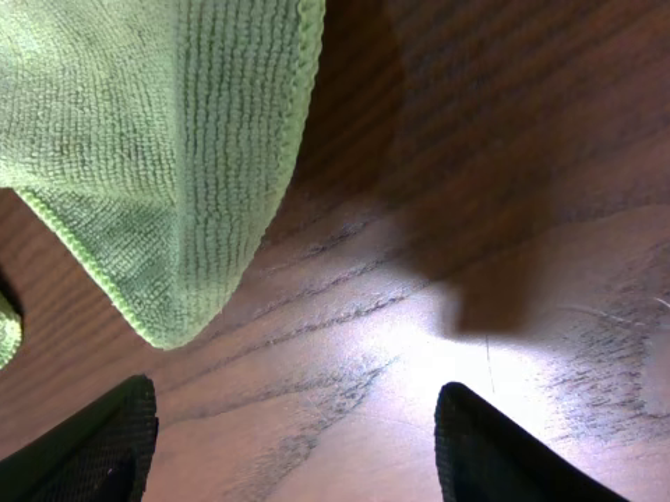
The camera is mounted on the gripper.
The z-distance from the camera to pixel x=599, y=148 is 0.093 metres.
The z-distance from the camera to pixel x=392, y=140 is 0.102 metres.
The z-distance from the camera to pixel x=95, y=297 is 0.138 metres.
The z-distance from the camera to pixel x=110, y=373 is 0.146 metres.
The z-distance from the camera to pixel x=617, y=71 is 0.089 metres.
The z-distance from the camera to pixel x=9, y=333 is 0.150 metres.
